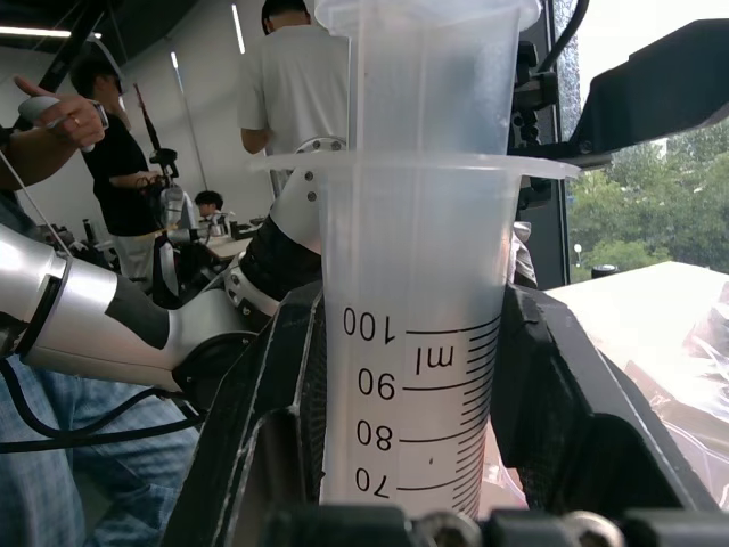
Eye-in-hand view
Input: how far away is the barrel at (416, 343) from the camera in this shot
In cm, please. Round it. Number only.
Output: 7
Input: How far from the camera would you say point (471, 27) is in cm? Round it. Number only.
Output: 7
Input: Work out how far point (420, 51) is from the camera's viewpoint. In cm, please. Round it. Number only.
Output: 7
Input: What distance separates point (465, 336) from the camera in cm? Round it. Number only.
Output: 8
Input: Quick one: depth of point (321, 310) in cm? Round it. Number only.
Output: 8
Input: What is the direct line distance between the barrel at (416, 343) and point (321, 310) in cm? Round it. Number only.
Output: 2
Input: Find the distance between point (346, 172) and the camera. In cm, please. Round it. Number only.
Output: 7
Input: Estimate the distance that separates point (465, 336) and point (346, 172). In cm, please. Round it. Number only.
Output: 3
